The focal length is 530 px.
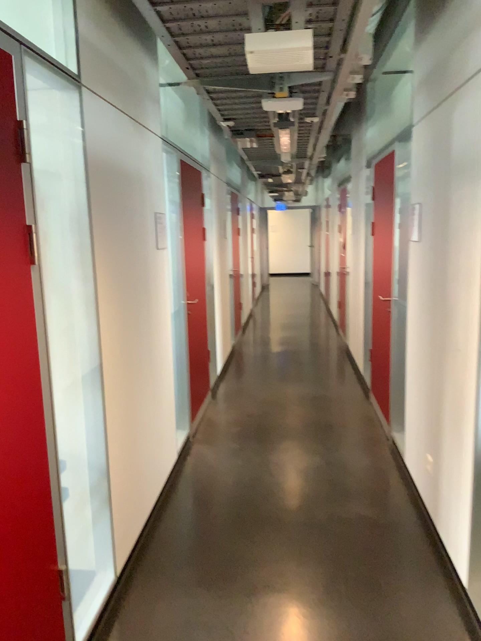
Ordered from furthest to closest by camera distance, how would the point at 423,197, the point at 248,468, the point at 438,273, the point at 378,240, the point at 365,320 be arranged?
the point at 365,320
the point at 378,240
the point at 248,468
the point at 423,197
the point at 438,273

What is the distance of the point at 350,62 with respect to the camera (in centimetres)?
279

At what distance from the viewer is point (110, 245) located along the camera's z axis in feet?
7.64

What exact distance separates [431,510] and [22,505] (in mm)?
2014

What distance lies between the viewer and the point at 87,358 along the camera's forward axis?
2145 mm

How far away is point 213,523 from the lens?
9.61 feet

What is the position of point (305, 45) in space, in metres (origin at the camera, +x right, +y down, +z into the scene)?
(0.26, -1.05, 2.09)

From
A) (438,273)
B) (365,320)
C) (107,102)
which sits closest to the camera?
(107,102)

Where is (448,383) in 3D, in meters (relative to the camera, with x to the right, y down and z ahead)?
(0.95, 0.32, 2.44)

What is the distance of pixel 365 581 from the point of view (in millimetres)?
2418

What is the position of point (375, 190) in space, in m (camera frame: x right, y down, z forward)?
(1.05, -0.95, 4.13)

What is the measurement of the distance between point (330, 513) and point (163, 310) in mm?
1511

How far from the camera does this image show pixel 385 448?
381cm

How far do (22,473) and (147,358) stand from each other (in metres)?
1.34

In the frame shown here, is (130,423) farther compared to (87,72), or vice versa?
(130,423)

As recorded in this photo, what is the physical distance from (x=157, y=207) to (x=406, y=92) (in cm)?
159

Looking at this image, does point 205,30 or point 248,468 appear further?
point 248,468

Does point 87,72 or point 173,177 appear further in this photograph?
point 173,177

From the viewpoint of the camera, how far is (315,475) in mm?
3445

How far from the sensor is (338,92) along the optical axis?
2984 millimetres

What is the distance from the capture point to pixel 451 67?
2.26m

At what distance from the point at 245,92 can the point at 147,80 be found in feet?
1.80

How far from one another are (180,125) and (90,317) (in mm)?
2174
